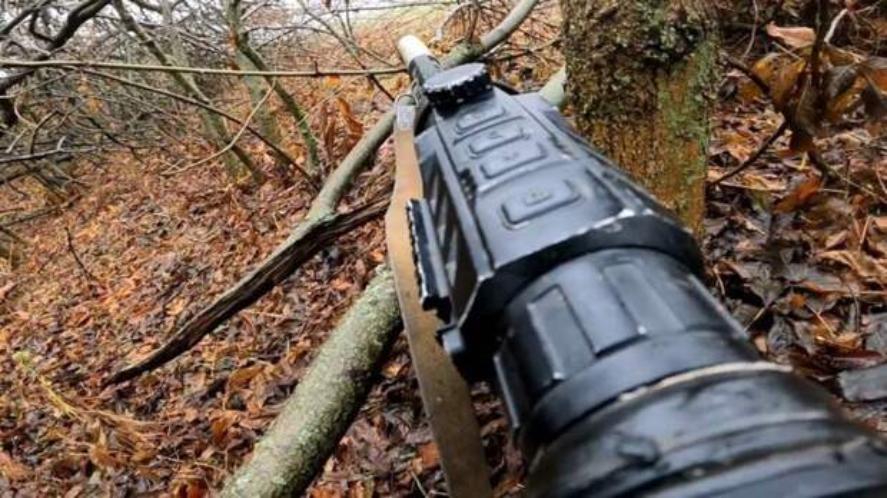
Check if the knurled knob is closer to camera than the spot at pixel (631,384). Answer: No.
Which is the more faraway one, the spot at pixel (667,374) or the spot at pixel (767,309)? Answer in a sentence. Answer: That would be the spot at pixel (767,309).
In this picture, how far from the camera is the spot at pixel (641,278)? No need to be exact. Answer in a sentence. Answer: I'd say 38 centimetres.
